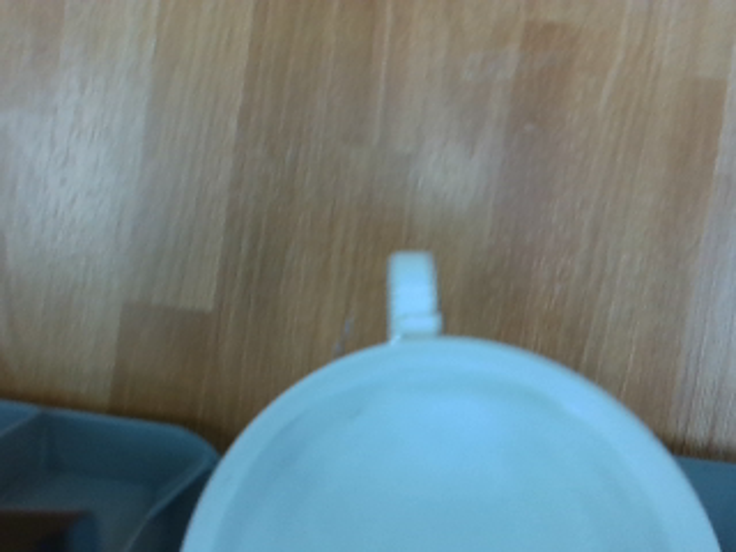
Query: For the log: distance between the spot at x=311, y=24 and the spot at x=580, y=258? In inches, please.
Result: Straight line: 4 in.
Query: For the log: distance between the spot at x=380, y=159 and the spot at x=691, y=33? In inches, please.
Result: Straight line: 4 in.
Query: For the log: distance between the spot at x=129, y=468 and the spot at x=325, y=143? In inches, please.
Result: Straight line: 4 in.
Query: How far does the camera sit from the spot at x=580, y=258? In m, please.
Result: Looks like 0.22 m.
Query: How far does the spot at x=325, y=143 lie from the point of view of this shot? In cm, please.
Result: The depth is 22 cm.
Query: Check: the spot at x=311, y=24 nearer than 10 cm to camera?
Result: no
